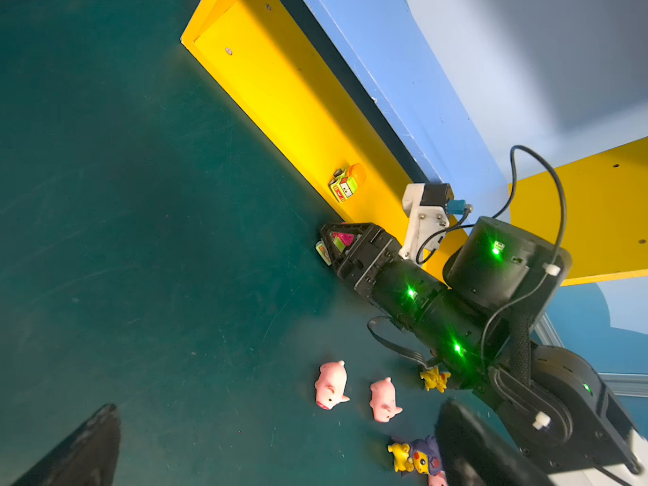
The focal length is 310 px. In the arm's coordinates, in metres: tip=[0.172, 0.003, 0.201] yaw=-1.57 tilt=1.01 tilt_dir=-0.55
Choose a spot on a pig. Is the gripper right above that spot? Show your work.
Pig: pixel (331, 383)
Where the gripper would land: (115, 373)
Offset right in the picture ≈ 0.210 m
Offset up in the picture ≈ -0.017 m
Picture right, in the arm's axes = (cos(yaw), sin(yaw)) = (cos(-1.57), sin(-1.57)) = (0.001, -1.000)
Picture up, in the arm's axes = (-sin(yaw), cos(yaw)) = (1.000, 0.001)
Move = offset right · picture right + offset up · picture up = 0.210 · (0.001, -1.000) + (-0.017) · (1.000, 0.001) = (-0.017, -0.210) m
Goal = tip + move = (0.172, 0.003) + (-0.017, -0.210) = (0.155, -0.207) m
Length of the move = √((-0.017)² + (-0.210)²) = 0.211 m
Lined up (within 0.02 m)? 0.211 ≥ 0.02, so no
